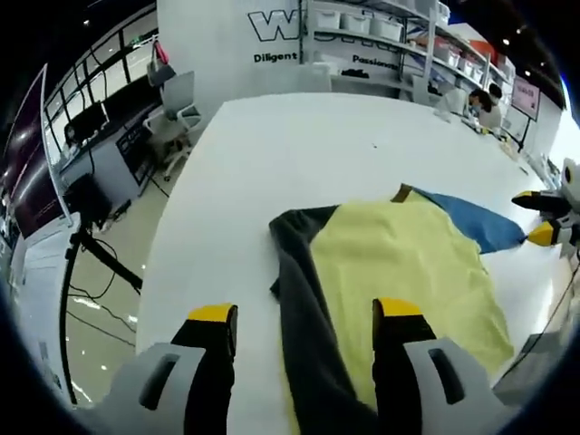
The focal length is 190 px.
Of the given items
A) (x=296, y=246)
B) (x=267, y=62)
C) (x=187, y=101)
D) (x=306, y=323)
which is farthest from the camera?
(x=267, y=62)

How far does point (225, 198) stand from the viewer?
1.071 ft

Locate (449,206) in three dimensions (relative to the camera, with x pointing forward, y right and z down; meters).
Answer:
(0.282, 0.297, -0.022)

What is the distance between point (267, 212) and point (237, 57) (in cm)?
244.5

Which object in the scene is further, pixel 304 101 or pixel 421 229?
pixel 304 101

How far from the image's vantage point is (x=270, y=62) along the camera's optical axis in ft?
5.90

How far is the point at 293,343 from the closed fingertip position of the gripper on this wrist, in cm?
8.3

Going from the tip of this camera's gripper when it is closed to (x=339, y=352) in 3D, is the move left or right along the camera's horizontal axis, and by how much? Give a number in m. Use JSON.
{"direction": "right", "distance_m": 0.048}

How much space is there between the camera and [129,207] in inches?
56.74

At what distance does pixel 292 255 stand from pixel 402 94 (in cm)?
310.4

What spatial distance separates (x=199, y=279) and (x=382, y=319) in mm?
230

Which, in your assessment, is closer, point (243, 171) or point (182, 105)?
point (243, 171)

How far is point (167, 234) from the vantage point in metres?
0.28

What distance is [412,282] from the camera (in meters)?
0.21

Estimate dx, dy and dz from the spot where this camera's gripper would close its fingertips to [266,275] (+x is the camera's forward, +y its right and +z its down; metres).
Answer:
(0.109, -0.032, 0.023)

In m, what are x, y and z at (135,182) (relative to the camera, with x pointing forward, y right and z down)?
(1.392, -1.566, -0.346)

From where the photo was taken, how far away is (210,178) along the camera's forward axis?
1.199 feet

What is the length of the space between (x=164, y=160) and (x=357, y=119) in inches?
82.33

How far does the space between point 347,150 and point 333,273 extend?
0.998 ft

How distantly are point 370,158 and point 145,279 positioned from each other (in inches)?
19.56

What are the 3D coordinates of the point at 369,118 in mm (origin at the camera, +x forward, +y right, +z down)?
(574, 262, -349)

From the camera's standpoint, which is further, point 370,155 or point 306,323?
point 370,155

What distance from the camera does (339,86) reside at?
201.7 centimetres

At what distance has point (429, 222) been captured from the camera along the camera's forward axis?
0.852ft

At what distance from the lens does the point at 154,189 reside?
158.0 centimetres

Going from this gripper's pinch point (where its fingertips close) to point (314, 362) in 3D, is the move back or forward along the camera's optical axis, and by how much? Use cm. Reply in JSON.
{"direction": "forward", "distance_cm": 2.5}

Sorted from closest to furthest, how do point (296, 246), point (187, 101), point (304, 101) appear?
1. point (296, 246)
2. point (304, 101)
3. point (187, 101)
